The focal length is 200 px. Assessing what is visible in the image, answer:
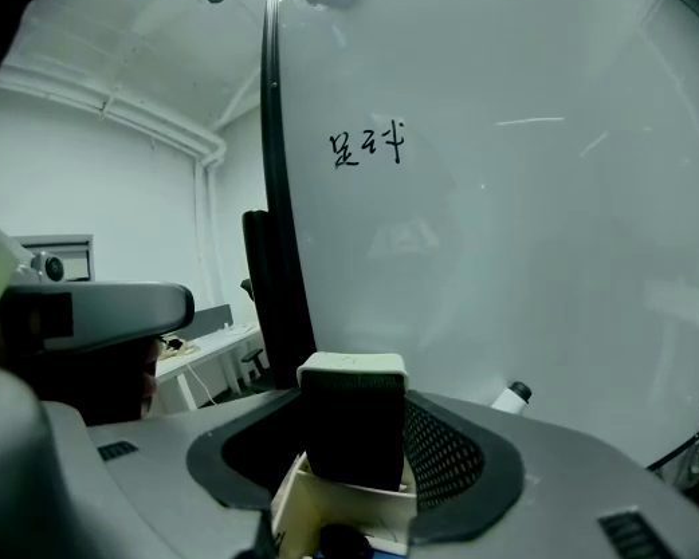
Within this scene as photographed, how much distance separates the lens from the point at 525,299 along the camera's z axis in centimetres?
8.6

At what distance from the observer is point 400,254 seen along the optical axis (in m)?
0.11

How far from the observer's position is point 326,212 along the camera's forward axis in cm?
11.9

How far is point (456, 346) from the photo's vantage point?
0.10m

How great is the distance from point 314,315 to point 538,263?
13.3cm

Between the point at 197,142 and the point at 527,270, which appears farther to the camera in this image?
the point at 197,142

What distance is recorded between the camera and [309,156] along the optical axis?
120 mm

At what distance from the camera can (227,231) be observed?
2109 millimetres

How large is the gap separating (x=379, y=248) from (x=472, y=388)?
0.10 meters

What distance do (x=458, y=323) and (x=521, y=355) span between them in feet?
0.14

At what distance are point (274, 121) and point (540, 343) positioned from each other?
227 mm

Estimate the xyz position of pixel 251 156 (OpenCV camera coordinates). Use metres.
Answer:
(-1.106, -1.417, 2.013)

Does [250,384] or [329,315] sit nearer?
[329,315]

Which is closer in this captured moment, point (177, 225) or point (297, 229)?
point (297, 229)

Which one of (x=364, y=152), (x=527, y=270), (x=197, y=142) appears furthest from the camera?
(x=197, y=142)

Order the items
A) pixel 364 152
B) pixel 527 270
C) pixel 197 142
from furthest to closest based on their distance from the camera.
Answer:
pixel 197 142, pixel 364 152, pixel 527 270

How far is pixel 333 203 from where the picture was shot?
0.384 ft

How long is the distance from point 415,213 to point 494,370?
0.10 m

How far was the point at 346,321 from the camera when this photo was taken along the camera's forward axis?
12.0cm

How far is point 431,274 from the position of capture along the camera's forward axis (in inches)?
4.02

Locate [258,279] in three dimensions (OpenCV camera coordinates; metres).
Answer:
(-0.060, -0.001, 0.128)

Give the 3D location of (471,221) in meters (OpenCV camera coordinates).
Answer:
(0.063, -0.031, 0.094)

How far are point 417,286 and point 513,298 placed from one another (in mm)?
52
